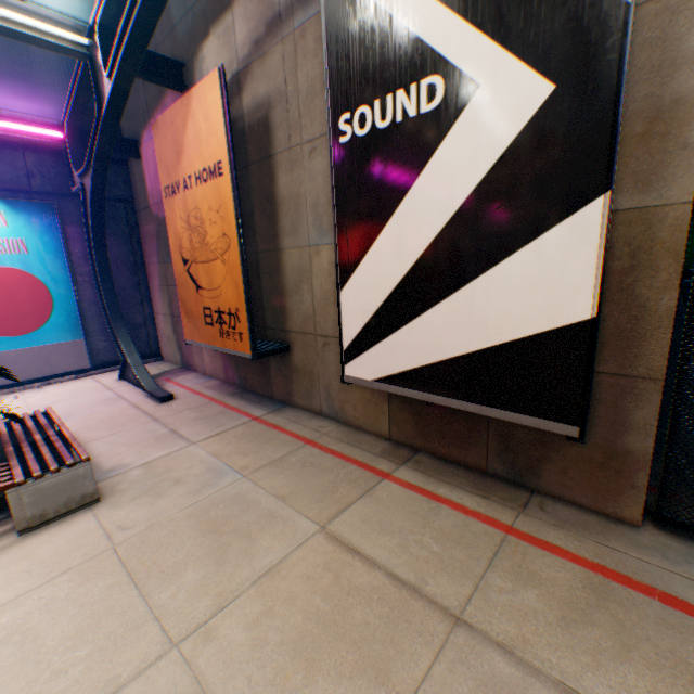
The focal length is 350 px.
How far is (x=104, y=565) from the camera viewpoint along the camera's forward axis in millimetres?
3299

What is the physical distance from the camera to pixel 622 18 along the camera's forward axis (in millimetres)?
2221

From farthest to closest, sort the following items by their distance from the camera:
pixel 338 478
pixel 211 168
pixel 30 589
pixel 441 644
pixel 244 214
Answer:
1. pixel 244 214
2. pixel 211 168
3. pixel 338 478
4. pixel 30 589
5. pixel 441 644

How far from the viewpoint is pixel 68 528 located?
12.5 feet

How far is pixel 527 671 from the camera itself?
7.47 feet

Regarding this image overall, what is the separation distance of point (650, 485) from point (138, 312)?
12.2 m

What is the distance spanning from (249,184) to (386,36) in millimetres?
3869

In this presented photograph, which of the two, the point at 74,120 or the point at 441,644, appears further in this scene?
the point at 74,120

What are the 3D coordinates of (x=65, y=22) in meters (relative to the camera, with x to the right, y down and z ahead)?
(-4.60, -5.30, 5.67)

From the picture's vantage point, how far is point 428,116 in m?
3.13

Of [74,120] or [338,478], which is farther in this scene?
[74,120]

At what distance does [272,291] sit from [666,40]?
18.7 feet

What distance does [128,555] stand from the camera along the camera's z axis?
11.2 ft

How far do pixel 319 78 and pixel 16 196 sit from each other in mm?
8354

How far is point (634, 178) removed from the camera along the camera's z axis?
2938 mm

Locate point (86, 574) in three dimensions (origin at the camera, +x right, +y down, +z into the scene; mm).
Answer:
(-2415, 2103, 3213)

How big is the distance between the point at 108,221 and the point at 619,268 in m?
11.7

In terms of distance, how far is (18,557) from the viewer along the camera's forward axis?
3.45 metres

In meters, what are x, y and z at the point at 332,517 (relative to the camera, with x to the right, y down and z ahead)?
(-0.16, 1.86, 3.77)

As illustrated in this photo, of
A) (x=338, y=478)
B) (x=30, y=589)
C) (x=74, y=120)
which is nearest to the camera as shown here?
(x=30, y=589)

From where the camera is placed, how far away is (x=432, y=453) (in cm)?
491

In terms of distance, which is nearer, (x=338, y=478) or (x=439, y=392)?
(x=439, y=392)

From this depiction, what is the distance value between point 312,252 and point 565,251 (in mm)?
3865
